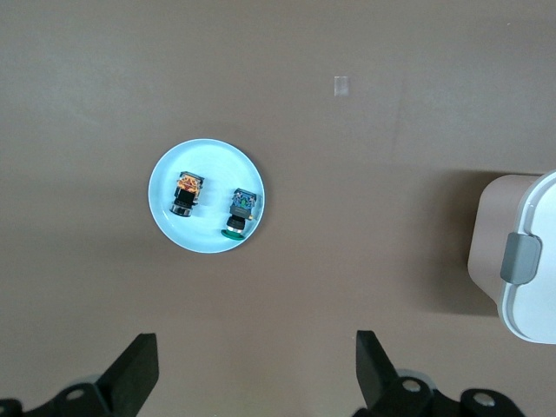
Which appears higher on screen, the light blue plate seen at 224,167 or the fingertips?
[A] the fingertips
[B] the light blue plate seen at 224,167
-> B
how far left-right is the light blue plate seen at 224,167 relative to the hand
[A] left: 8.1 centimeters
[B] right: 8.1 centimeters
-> A
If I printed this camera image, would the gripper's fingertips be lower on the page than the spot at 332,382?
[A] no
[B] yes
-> A
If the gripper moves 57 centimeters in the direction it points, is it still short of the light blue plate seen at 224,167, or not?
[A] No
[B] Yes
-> A
